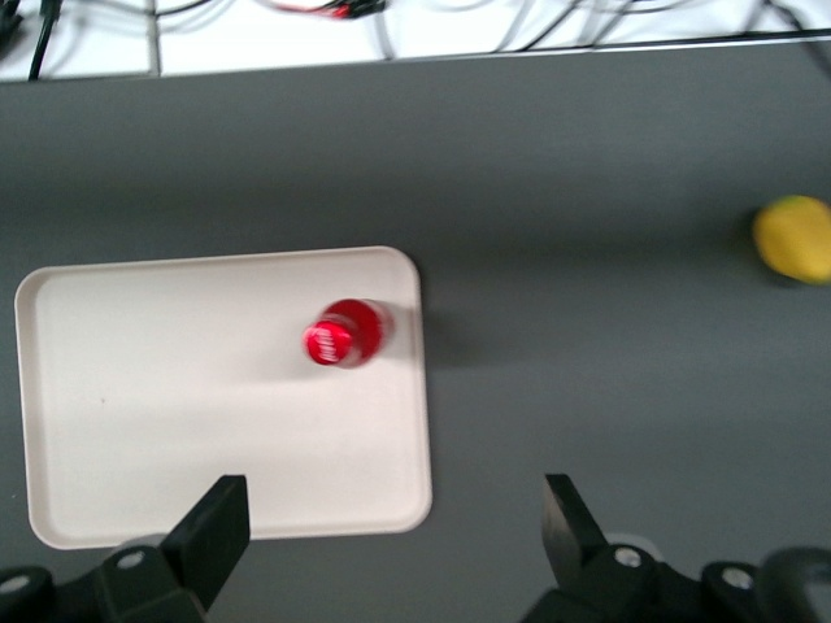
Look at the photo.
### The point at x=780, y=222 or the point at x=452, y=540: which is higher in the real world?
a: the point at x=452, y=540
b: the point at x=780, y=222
b

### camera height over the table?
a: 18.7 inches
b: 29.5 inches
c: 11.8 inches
a

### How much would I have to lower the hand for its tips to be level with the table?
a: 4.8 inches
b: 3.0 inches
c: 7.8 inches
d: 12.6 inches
d

